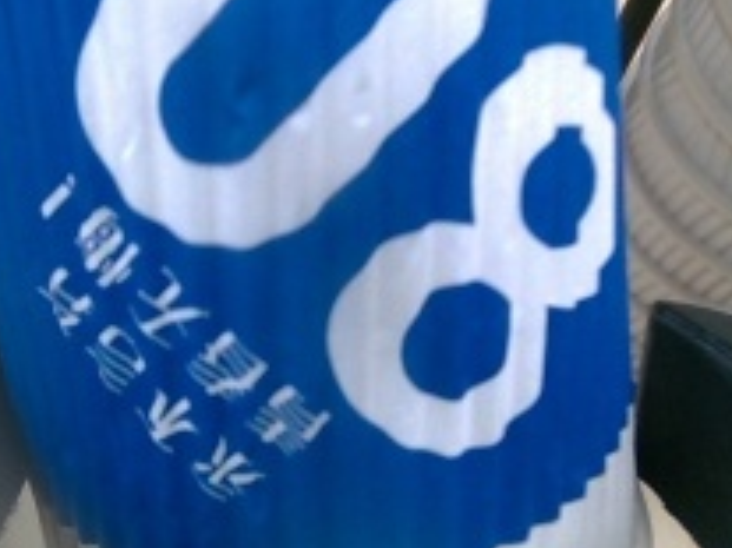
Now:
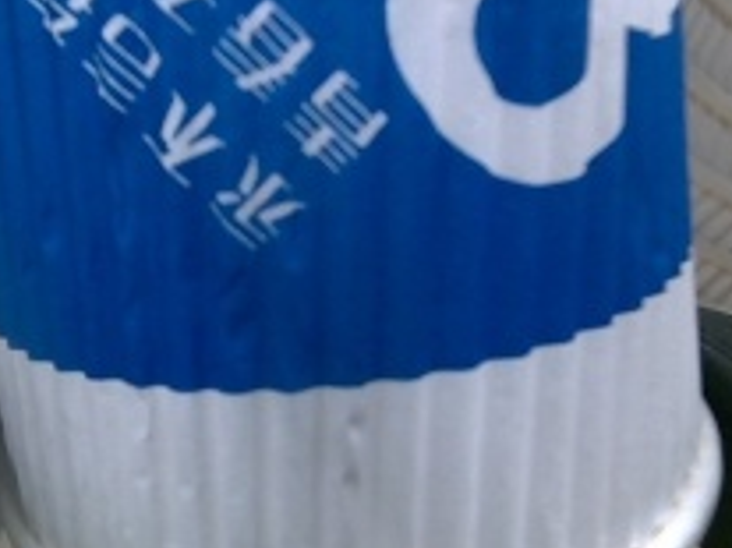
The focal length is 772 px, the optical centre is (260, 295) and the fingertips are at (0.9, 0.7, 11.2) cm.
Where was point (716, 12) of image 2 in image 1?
out of view
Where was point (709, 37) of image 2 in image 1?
[726, 70]
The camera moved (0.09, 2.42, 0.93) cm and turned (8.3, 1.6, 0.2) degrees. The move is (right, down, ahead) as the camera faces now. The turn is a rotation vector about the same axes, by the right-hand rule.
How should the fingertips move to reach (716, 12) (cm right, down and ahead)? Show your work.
Match in image 1: out of view, so can't triangulate
Depth by eye ≈ 12.9 cm
Right of the camera = (x − centre x) × depth / focal length = (716 − 260) × 12.9 / 772 = 7.6 cm
Down from the camera = (y − centre y) × depth / focal length = (12 − 295) × 12.9 / 772 = -4.7 cm
Offset = (right, down, depth) − fingertips = (7.6, -4.7, 12.9) − (0.9, 0.7, 11.2) = (6.7, -5.4, 1.7) cm
Between the fingers? no
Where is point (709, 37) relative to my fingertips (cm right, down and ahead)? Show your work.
Match in image 1: (726, 70)
Lens distortion: small
Without the rotation = (726, 70) rotated by (-8.3, -1.6, -0.2) degrees = (683, 188)
Disparity in y = 188 − 37 = 151 px
Pixels from centre = 188 − 295 = -107 px
Depth = (focal length × move down − pixels from centre × move ahead) / disparity = (772 × 2.42 − (-107) × 0.93) / 151 = (1868.24 − (-99.51)) / 151 = 1967.75 / 151 = 13.0 cm
Right of the camera = (x − centre x) × depth / focal length = (709 − 260) × 13.0 / 772 = 7.6 cm
Down from the camera = (y − centre y) × depth / focal length = (37 − 295) × 13.0 / 772 = -4.3 cm
Offset = (right, down, depth) − fingertips = (7.6, -4.3, 13.0) − (0.9, 0.7, 11.2) = (6.7, -5.0, 1.8) cm
Between the fingers? no
